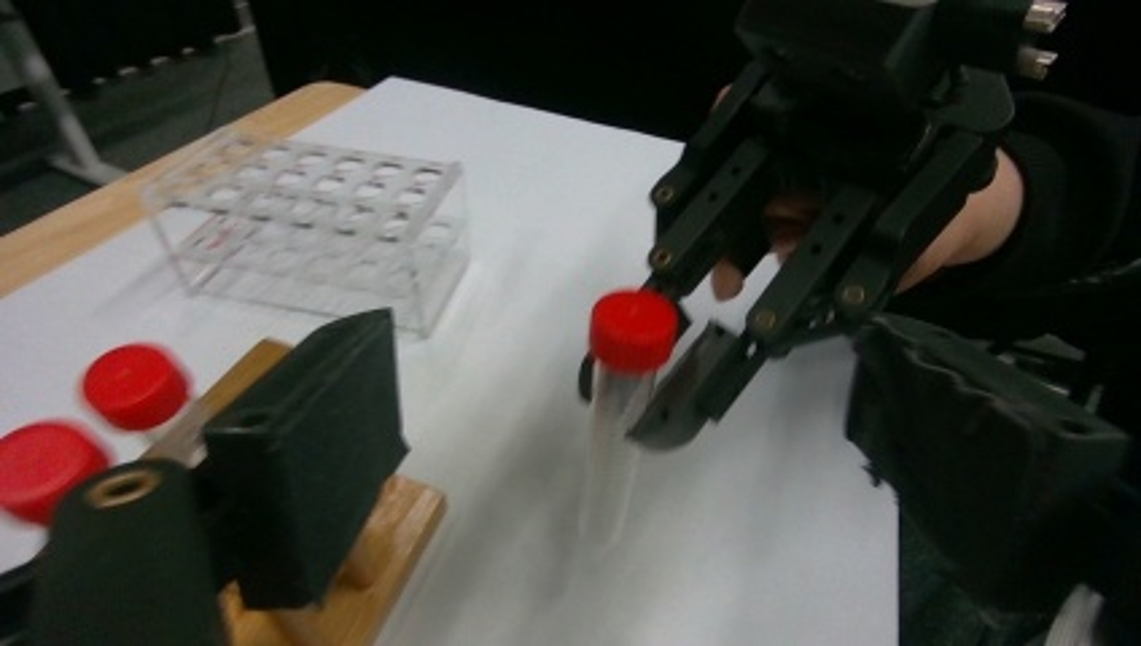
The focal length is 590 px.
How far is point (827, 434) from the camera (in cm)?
30.5
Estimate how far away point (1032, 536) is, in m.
0.063
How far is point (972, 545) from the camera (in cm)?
6.9
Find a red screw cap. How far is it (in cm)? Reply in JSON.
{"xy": [135, 383], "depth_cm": 14.1}
